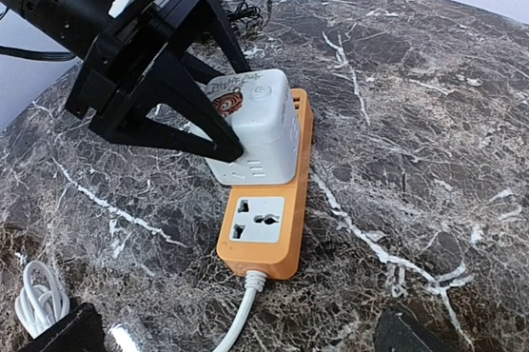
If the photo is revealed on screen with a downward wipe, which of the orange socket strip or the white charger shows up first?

The white charger.

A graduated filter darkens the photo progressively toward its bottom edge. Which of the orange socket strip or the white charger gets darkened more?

The orange socket strip.

